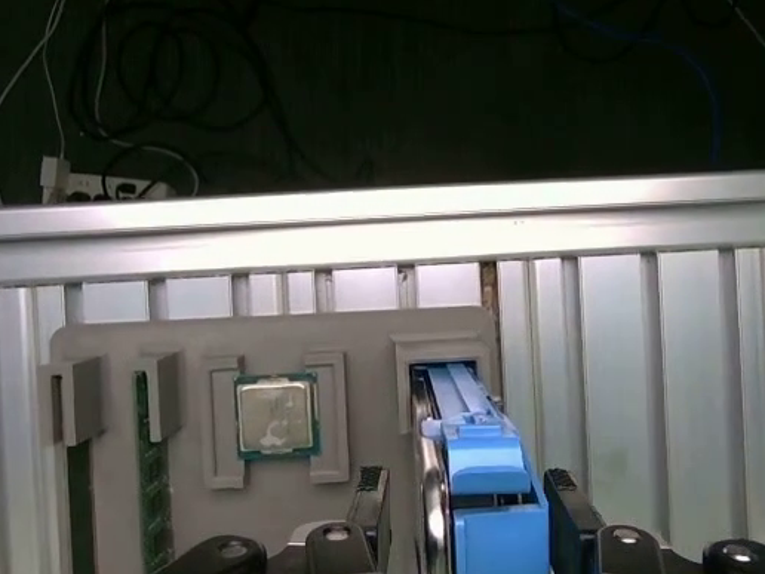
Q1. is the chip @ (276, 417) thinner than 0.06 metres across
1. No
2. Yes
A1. 2

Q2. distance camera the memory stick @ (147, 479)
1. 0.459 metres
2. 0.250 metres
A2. 2

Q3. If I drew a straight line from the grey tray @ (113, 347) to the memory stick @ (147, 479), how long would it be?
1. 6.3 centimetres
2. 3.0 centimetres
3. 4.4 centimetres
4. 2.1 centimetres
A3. 1

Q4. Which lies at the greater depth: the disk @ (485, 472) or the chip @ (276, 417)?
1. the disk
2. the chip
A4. 2

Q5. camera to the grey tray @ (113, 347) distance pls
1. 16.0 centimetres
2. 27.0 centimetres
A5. 2

